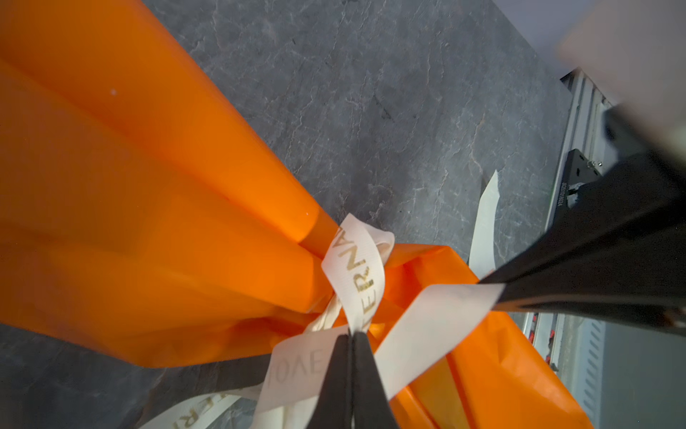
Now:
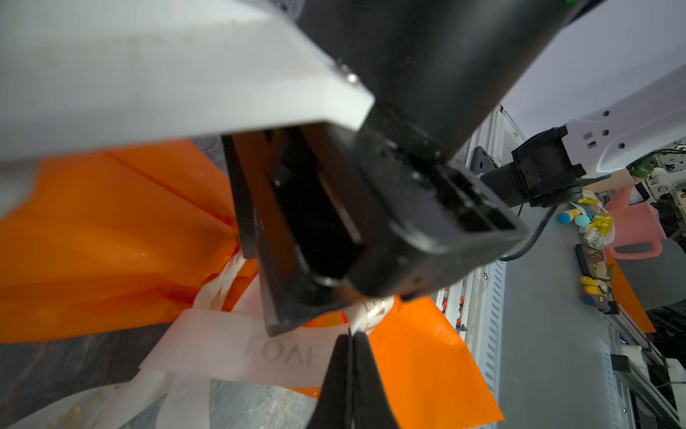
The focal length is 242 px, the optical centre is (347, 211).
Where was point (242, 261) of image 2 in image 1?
[340, 305]
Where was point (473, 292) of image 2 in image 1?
[567, 327]
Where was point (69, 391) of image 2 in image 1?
[189, 400]
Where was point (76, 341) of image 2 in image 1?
hidden
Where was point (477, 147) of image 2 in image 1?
[573, 150]
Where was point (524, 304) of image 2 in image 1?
[631, 343]
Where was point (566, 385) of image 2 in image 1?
out of view
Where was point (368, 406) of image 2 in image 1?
on the gripper
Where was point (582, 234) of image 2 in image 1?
out of view
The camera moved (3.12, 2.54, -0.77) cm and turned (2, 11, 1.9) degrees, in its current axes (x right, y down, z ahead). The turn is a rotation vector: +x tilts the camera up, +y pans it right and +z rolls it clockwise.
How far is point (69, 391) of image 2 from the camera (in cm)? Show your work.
Same point in image 1: (189, 400)
Lens distortion: small, but non-square pixels can throw off triangulation
Depth ≈ 13.0 cm
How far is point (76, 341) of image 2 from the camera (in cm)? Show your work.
Same point in image 1: hidden, so can't triangulate
Depth ≈ 13.6 cm
